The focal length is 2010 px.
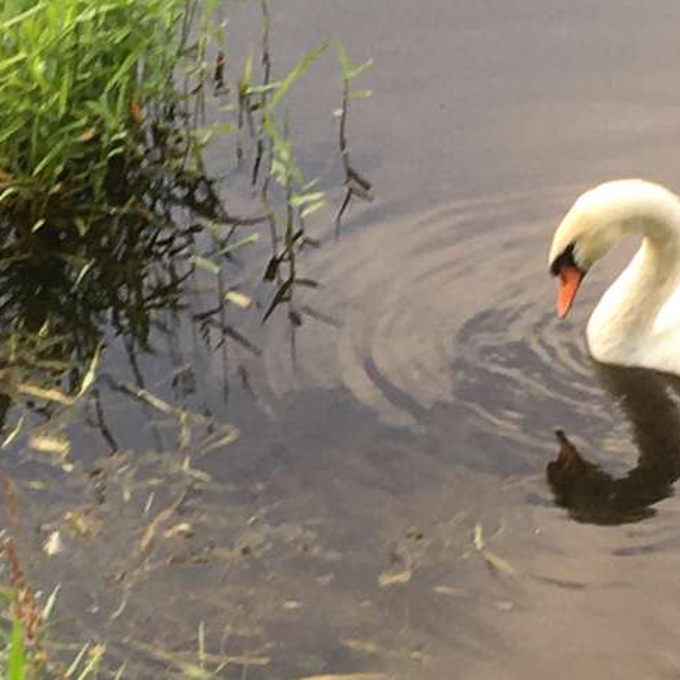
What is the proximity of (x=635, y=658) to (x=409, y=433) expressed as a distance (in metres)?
1.07

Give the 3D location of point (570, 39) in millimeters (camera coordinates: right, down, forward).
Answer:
(816, -1063, 7118)

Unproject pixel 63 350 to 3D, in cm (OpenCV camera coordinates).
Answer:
(-77, 3, 565)

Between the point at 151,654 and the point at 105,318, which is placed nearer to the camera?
the point at 151,654

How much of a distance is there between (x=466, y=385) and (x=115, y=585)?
1319mm

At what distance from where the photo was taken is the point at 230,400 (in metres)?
5.48

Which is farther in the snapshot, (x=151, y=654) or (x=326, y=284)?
(x=326, y=284)

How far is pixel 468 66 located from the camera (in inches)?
276

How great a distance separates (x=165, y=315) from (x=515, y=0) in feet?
7.41

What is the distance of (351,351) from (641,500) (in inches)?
38.4

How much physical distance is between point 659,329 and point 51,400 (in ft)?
5.72

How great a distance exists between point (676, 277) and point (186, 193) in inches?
60.4

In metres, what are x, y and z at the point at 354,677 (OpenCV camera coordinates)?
(0.03, 0.76, 4.49)

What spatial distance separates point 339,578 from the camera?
480cm

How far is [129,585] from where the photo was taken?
15.5 ft

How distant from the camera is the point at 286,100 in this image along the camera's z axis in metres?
6.78

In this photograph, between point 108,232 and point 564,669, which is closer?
point 564,669

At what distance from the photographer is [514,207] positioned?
249 inches

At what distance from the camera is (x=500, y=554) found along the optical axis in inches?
194

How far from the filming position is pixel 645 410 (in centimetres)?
563

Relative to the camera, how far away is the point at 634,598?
15.7 ft
